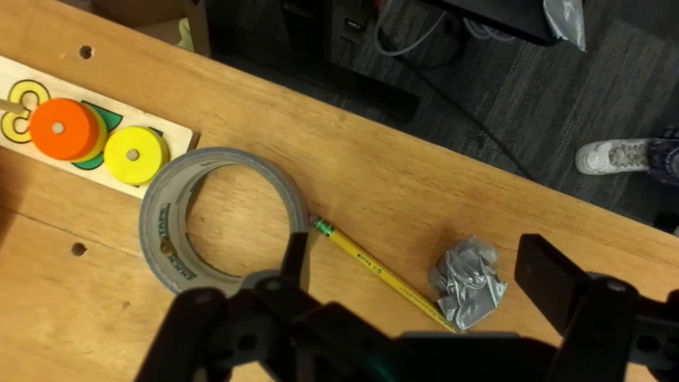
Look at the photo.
Ranked by vertical place in the image, with rank 1 nearest the top edge, which of the white shoe or the grey tape roll has the lower-numbered rank? the white shoe
To move the view from the grey tape roll over to the white shoe, should the camera pan left or right? right
If the wrist camera rolled 180 degrees about its lens axis, on which side of the grey tape roll would the white shoe appear, right or left? left
Rotating the image by a full turn, which half holds the number peg board near (x=29, y=86), left or right? left
